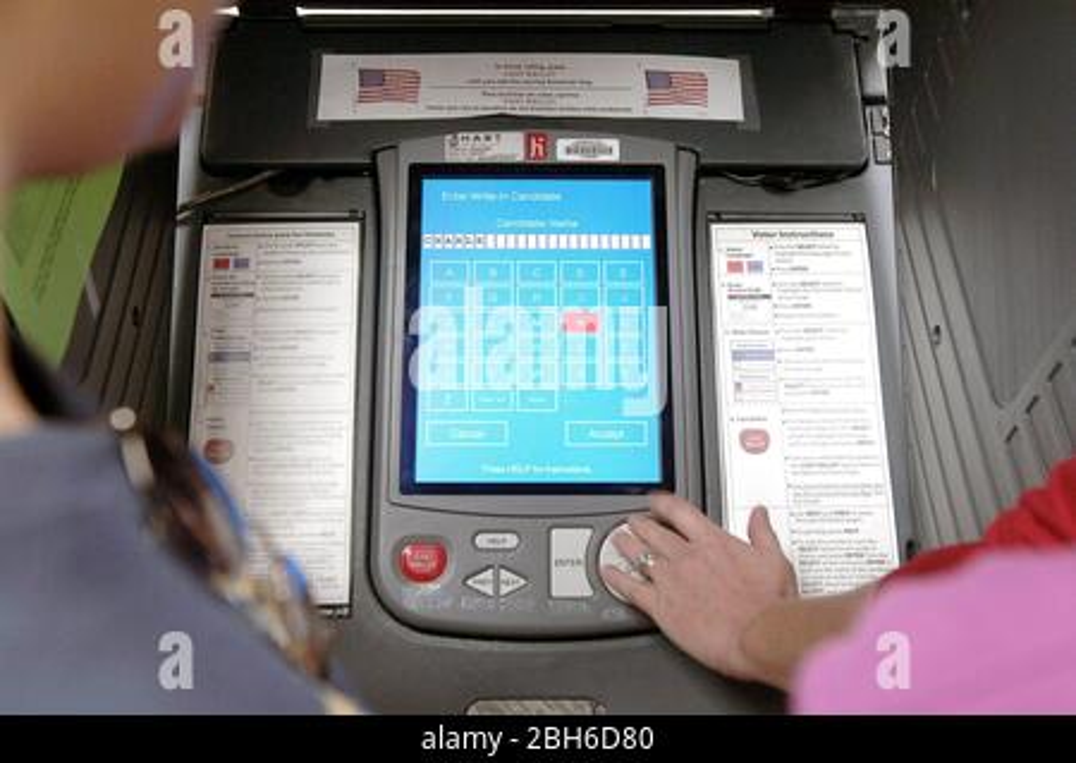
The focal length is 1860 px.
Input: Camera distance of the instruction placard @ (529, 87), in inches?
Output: Estimated at 55.3 in.
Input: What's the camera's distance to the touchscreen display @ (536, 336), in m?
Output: About 1.335 m from the camera.
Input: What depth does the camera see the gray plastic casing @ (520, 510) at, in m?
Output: About 1.317 m from the camera.
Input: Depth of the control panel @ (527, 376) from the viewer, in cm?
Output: The control panel @ (527, 376) sits about 132.8 cm away.
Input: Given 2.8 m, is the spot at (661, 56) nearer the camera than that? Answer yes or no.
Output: yes
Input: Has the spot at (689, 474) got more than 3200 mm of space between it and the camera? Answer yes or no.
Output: no
